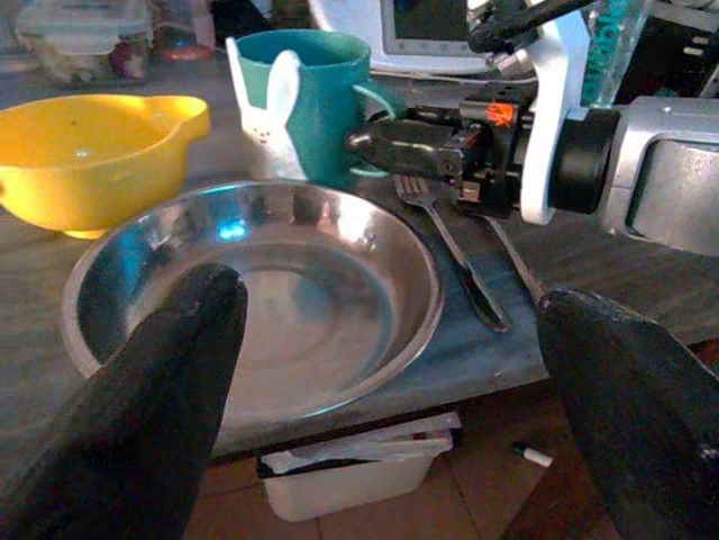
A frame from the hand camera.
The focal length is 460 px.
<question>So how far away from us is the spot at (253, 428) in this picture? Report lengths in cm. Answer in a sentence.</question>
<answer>Relative to the camera, the spot at (253, 428) sits at a depth of 17.8 cm.</answer>
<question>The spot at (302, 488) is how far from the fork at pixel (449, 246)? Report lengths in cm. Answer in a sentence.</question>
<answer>Taking depth into account, the fork at pixel (449, 246) and the spot at (302, 488) are 59.9 cm apart.</answer>
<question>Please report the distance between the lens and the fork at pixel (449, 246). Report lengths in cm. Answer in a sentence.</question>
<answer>In this image, the depth of the fork at pixel (449, 246) is roughly 26.6 cm.</answer>
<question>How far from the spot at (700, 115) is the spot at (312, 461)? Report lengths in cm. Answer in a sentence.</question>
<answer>From the spot at (312, 461) to the spot at (700, 115) it is 60.6 cm.</answer>
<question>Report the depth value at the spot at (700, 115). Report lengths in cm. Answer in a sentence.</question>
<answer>The range from the camera to the spot at (700, 115) is 16.6 cm.</answer>
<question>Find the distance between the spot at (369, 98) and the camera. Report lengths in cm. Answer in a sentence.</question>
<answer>In this image, the depth of the spot at (369, 98) is roughly 24.9 cm.</answer>
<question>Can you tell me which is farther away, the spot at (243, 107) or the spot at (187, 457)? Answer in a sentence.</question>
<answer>Comparing how far the spot at (243, 107) and the spot at (187, 457) are from the camera, the farther is the spot at (243, 107).</answer>
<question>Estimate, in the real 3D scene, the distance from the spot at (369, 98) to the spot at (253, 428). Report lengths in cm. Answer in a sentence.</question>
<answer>Measured point to point, the spot at (369, 98) and the spot at (253, 428) are 17.7 cm apart.</answer>
